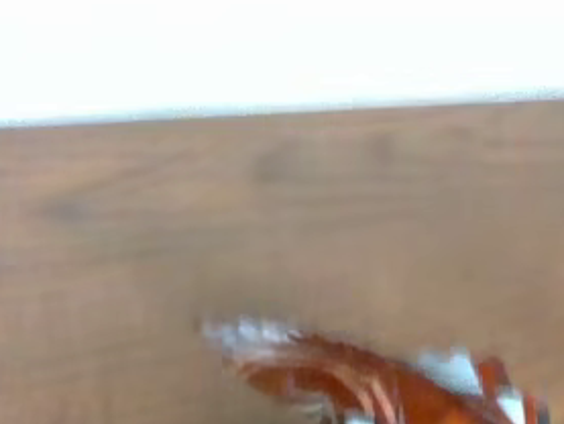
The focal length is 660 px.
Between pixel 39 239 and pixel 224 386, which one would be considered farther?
pixel 39 239

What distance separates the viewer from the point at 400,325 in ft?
1.314

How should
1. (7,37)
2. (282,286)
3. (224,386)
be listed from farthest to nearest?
1. (7,37)
2. (282,286)
3. (224,386)

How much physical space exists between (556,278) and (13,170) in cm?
37.6

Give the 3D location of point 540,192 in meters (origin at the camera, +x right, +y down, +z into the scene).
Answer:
(0.205, -0.016, 0.501)

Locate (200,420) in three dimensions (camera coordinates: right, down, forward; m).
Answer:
(-0.041, 0.108, 0.351)

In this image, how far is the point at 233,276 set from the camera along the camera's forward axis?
1.388 feet

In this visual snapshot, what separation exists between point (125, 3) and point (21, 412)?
0.265 metres

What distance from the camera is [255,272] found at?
1.401 ft

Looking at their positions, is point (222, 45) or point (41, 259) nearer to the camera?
point (41, 259)

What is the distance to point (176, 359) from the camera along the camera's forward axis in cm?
37.8

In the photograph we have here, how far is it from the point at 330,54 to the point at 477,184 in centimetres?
15.5

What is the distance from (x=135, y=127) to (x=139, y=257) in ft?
0.437

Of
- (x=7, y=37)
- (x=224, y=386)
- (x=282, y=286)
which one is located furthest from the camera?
(x=7, y=37)

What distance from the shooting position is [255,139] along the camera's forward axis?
1.728ft

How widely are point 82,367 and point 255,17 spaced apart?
0.881ft

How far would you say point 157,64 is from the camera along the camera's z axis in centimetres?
50.3

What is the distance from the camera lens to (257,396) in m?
0.361

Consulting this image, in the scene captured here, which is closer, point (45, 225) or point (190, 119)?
point (45, 225)

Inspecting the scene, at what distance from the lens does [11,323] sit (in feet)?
1.288

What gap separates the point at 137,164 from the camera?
0.497 m

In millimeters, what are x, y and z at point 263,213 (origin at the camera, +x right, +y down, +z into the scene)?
(-11, 1, 467)

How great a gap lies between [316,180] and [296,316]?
0.422ft
